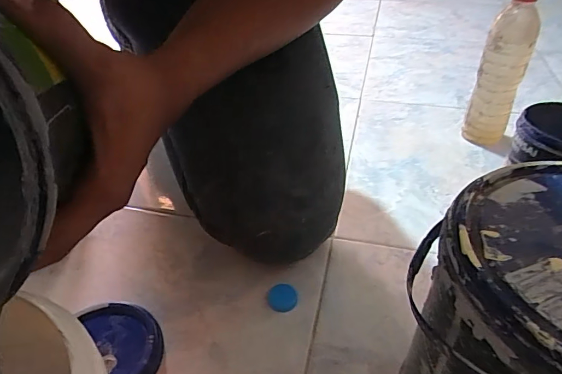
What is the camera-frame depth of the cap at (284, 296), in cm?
43.2
